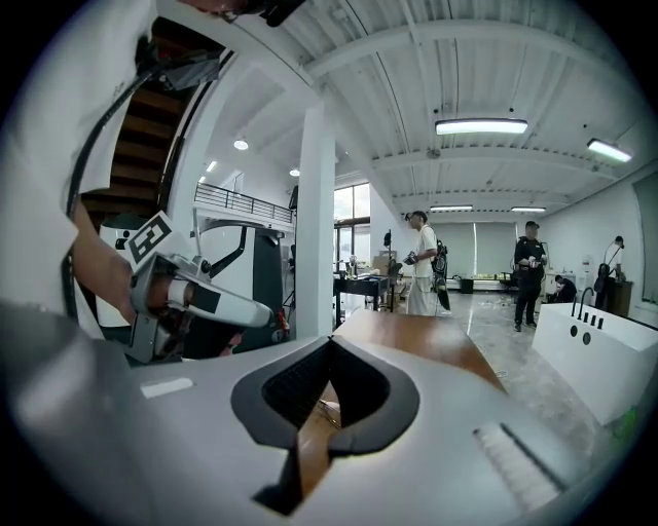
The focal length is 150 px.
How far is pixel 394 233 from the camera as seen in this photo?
5456 mm

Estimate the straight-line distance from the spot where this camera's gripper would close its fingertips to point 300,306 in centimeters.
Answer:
118.0

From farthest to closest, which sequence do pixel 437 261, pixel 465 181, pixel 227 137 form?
pixel 227 137
pixel 465 181
pixel 437 261

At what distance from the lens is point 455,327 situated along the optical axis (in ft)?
2.05

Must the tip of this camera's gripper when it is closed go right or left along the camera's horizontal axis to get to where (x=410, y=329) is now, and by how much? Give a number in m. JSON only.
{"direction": "right", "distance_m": 0.392}

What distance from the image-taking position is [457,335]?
0.54m

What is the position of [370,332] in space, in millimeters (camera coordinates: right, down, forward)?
(180, 330, 660)

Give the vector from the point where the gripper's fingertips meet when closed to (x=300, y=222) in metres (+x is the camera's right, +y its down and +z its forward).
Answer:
(-0.239, -0.359, 1.117)

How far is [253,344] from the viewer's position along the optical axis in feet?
3.57

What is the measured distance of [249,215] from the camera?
616.1 cm

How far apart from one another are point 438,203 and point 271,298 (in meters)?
4.56

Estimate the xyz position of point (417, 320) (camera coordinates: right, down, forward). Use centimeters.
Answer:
(48.4, 33.5, 77.0)

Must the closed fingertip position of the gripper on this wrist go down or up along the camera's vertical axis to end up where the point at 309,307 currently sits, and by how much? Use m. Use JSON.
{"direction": "down", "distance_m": 0.316}

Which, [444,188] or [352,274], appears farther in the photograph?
[444,188]

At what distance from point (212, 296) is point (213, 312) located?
0.049ft

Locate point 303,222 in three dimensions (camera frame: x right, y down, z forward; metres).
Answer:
(-0.218, -0.301, 1.206)

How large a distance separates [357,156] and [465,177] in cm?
255.7

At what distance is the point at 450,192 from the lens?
333.5 centimetres

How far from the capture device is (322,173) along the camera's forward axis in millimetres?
1146

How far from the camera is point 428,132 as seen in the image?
1.63 metres

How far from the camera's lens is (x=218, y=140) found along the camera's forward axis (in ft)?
12.37

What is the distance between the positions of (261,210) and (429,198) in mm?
6640

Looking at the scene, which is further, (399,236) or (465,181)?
(399,236)

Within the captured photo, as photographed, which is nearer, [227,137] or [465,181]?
[465,181]

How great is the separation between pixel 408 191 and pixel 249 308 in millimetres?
4530

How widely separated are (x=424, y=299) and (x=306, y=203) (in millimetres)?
1738

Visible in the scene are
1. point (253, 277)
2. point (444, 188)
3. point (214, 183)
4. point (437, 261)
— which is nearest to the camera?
point (253, 277)
